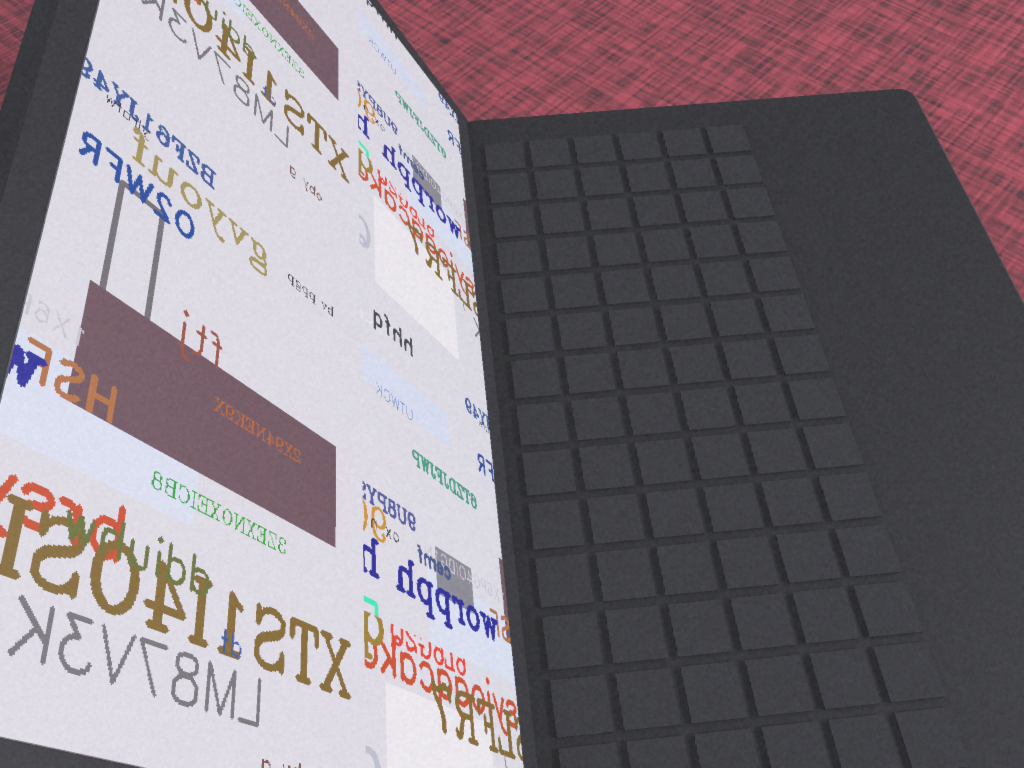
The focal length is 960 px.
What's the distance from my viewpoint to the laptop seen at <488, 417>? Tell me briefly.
31.8cm from the camera.
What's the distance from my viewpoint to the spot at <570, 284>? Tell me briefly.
35.9cm from the camera.
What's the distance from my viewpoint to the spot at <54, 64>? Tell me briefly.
18.4cm from the camera.
